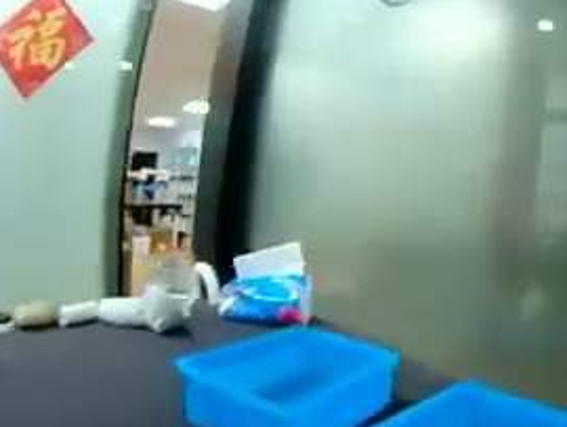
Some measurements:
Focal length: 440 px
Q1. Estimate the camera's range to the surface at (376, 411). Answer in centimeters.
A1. 35.5cm

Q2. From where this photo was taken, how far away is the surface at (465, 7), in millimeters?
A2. 492mm

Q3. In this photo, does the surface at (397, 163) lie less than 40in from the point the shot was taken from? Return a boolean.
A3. true

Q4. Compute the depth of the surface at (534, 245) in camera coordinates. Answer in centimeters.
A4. 40.5cm

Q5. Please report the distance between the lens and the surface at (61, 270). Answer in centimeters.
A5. 155.5cm

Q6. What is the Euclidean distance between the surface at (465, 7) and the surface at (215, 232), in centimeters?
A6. 58.3cm

